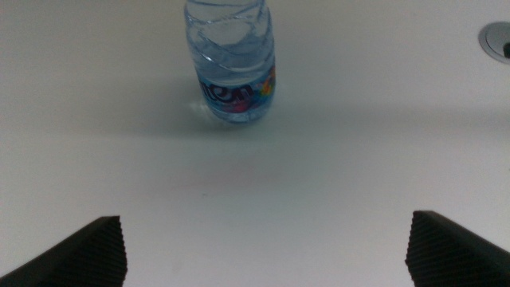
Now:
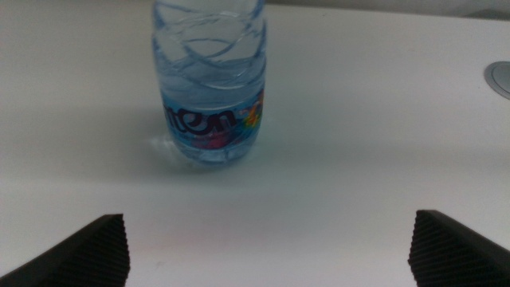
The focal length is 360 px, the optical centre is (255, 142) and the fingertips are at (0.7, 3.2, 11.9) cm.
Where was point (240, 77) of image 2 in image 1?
[254, 60]
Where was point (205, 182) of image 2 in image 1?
[233, 137]
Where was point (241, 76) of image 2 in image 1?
[254, 59]
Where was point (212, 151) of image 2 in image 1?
[237, 114]
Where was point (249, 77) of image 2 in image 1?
[260, 59]
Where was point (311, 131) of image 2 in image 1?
[317, 95]
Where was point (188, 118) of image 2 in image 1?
[217, 91]
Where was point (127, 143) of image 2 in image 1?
[173, 107]
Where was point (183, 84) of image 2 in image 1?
[212, 66]
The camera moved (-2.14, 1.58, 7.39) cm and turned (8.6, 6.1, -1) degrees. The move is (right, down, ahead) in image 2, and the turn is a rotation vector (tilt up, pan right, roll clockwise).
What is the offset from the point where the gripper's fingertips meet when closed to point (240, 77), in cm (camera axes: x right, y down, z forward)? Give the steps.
Same point in image 1: (254, 60)
Lens distortion: small
Without the rotation = (254, 60) rotated by (-8.6, -6.1, 1) degrees = (217, 115)
Disparity in y = 115 − 77 = 38 px
Pixels from centre = 115 − 142 = -27 px
Depth = (focal length × move down − pixels from centre × move ahead) ÷ disparity = (360 × 1.58 − (-27) × 7.39) ÷ 38 = (568.8 − (-199.53)) ÷ 38 = 768.33 ÷ 38 = 20.2 cm
Right of the camera = (x − centre x) × depth ÷ focal length = (240 − 255) × 20.2 ÷ 360 = -0.8 cm
Down from the camera = (y − centre y) × depth ÷ focal length = (77 − 142) × 20.2 ÷ 360 = -3.6 cm
From the fingertips = (right, down, depth) − fingertips = (-0.8, -3.6, 20.2) − (0.7, 3.2, 11.9) = (-1.5, -6.8, 8.3) cm
Is that point where the fingertips would close? no
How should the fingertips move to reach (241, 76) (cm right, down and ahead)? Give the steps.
Same point in image 1: (254, 59)
Lens distortion: small
Without the rotation = (254, 59) rotated by (-8.6, -6.1, 1) degrees = (217, 114)
Disparity in y = 114 − 76 = 38 px
Pixels from centre = 114 − 142 = -28 px
Depth = (focal length × move down − pixels from centre × move ahead) ÷ disparity = (360 × 1.58 − (-28) × 7.39) ÷ 38 = (568.8 − (-206.92)) ÷ 38 = 775.72 ÷ 38 = 20.4 cm
Right of the camera = (x − centre x) × depth ÷ focal length = (241 − 255) × 20.4 ÷ 360 = -0.8 cm
Down from the camera = (y − centre y) × depth ÷ focal length = (76 − 142) × 20.4 ÷ 360 = -3.7 cm
From the fingertips = (right, down, depth) − fingertips = (-0.8, -3.7, 20.4) − (0.7, 3.2, 11.9) = (-1.5, -6.9, 8.5) cm
Is that point where the fingertips would close? no
